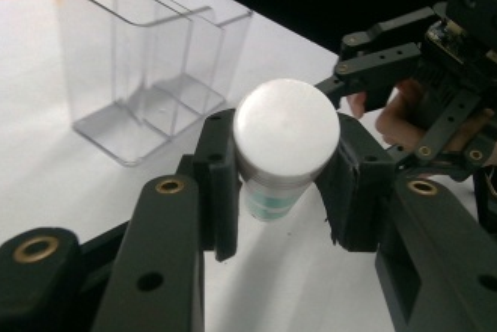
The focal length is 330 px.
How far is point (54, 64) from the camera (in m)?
0.273
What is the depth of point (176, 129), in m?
0.252
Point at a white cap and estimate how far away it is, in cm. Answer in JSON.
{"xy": [283, 132], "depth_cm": 9.3}
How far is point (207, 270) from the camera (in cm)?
18.9
